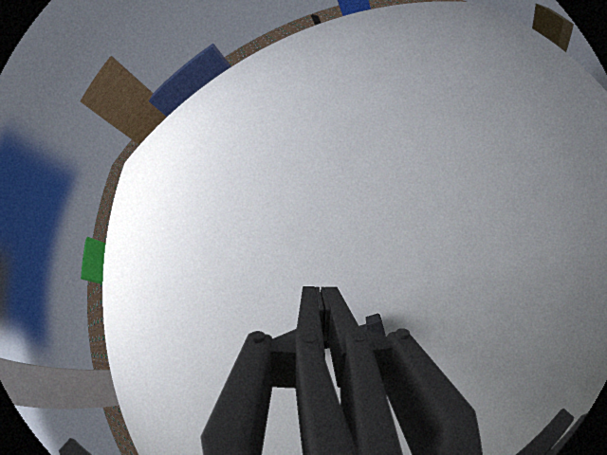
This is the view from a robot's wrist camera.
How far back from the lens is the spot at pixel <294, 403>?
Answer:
135mm
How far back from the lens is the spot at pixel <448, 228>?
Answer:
140mm
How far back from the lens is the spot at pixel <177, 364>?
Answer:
188mm
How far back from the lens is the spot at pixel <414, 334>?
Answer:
125mm
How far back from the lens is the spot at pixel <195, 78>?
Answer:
1317mm
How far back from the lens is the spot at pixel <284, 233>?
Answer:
192mm
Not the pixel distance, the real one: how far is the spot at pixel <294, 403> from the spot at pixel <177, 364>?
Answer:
156mm
